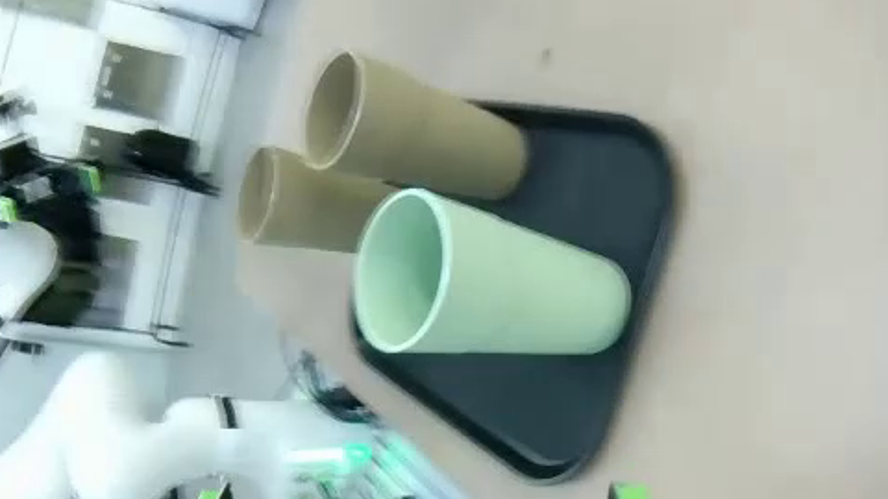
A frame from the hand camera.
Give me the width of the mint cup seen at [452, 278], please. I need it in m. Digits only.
0.075
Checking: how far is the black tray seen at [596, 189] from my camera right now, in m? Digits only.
0.448
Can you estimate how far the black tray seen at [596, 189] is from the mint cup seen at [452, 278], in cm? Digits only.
18.4
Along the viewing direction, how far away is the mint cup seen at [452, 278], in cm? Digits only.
31.9
